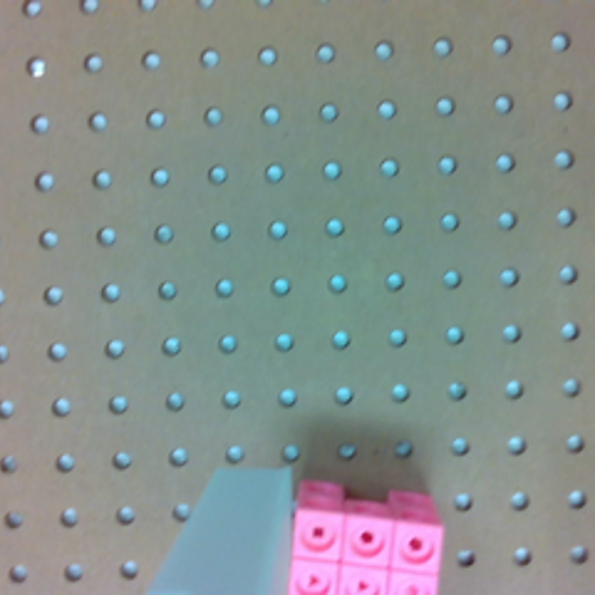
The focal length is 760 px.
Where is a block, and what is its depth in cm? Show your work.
Location: (368, 519)
Edges: (367, 563), (370, 501)
Size in pixels = √((370 − 367)² + (563 − 501)²) = 62 px
Physical size ≈ 2.4 cm
Distance = focal length × physical size ÷ size in pixels = 760 × 2.4 ÷ 62 = 29.4 cm
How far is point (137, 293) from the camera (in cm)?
33.8
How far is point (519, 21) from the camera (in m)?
0.33
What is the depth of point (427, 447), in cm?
34.0
